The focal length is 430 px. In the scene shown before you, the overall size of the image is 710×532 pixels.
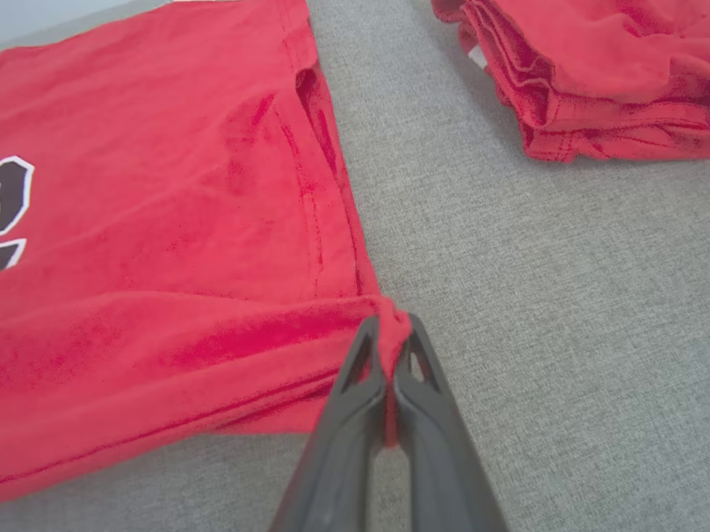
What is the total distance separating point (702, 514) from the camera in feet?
0.387

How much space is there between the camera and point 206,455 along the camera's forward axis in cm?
14.8

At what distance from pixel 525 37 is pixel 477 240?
73 millimetres

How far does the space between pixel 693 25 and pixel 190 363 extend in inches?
11.15

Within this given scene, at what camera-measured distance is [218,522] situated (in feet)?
0.450

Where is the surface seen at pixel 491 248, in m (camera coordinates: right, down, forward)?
(0.055, -0.007, 0.172)

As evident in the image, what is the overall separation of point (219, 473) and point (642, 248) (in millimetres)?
180

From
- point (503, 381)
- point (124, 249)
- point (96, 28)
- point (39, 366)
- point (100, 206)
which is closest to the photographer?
point (503, 381)

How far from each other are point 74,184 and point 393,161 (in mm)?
150

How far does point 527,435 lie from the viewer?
0.136 meters

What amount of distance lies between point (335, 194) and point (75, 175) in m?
0.129

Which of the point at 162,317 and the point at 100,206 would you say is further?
the point at 100,206

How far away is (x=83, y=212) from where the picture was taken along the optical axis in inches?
8.29

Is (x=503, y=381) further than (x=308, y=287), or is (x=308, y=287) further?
(x=308, y=287)

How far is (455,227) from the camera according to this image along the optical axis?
17.9cm

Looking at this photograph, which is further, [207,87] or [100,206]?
[207,87]

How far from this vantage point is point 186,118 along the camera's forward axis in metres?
0.239

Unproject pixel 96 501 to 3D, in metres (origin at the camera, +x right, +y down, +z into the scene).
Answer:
(-0.087, 0.079, 0.146)

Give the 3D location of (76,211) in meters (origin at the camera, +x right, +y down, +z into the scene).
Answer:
(-0.124, -0.024, 0.212)

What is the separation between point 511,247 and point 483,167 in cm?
4.3

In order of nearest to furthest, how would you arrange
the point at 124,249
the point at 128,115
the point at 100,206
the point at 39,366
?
the point at 39,366 < the point at 124,249 < the point at 100,206 < the point at 128,115

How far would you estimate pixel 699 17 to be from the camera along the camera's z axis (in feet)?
0.693

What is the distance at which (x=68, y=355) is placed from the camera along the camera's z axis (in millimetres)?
169
